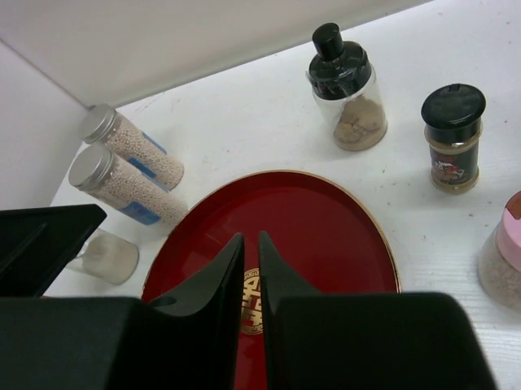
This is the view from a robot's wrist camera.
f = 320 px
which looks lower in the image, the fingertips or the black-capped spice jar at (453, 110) the fingertips
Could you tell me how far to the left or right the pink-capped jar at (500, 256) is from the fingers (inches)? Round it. 6 in right
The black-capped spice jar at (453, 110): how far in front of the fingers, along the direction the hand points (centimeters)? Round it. 11 cm
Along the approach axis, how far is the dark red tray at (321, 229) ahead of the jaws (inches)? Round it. 5 in
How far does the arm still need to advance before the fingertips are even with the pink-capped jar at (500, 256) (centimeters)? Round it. 2 cm
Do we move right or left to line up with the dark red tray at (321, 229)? right
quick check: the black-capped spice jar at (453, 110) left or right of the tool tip right
